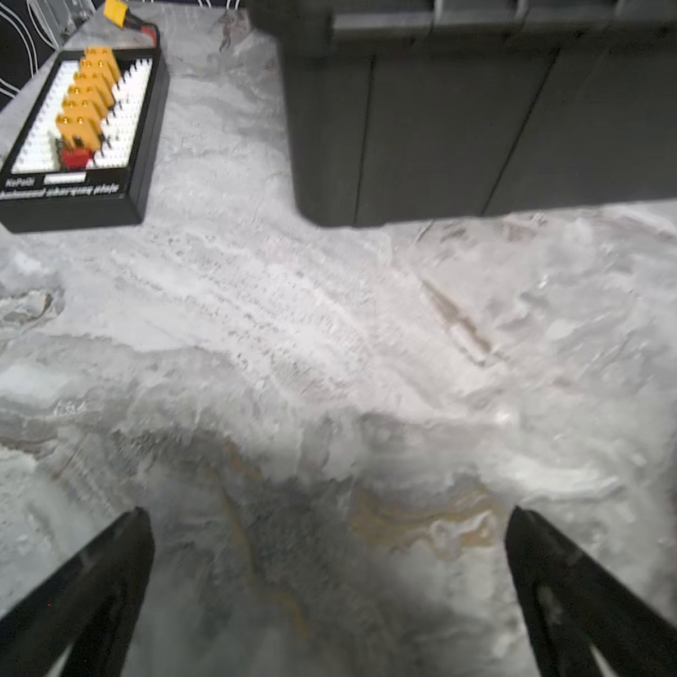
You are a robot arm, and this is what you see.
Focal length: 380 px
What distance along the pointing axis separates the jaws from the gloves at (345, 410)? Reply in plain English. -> No gloves in view, so I can't say.
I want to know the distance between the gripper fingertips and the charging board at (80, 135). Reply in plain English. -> Looks like 224 mm.
